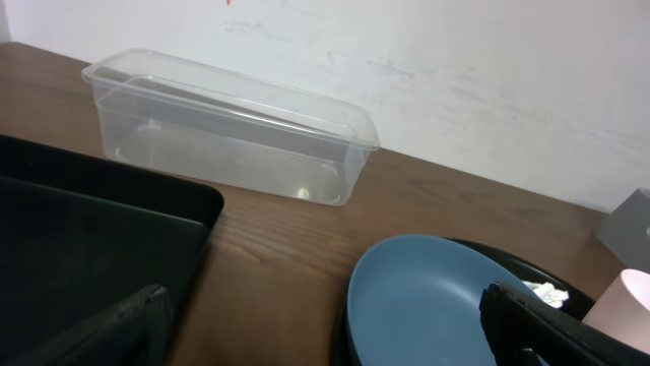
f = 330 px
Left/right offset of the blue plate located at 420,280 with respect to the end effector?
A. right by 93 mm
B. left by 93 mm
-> A
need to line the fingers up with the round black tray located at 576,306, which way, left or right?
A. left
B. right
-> B
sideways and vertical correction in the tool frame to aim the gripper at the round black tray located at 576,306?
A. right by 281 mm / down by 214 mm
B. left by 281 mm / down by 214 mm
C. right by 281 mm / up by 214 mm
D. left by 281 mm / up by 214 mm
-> A
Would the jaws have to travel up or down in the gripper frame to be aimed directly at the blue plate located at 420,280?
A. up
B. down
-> B
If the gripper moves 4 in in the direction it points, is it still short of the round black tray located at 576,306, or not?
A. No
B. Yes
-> B
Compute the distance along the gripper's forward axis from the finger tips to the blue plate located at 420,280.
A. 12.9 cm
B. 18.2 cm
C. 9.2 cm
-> B
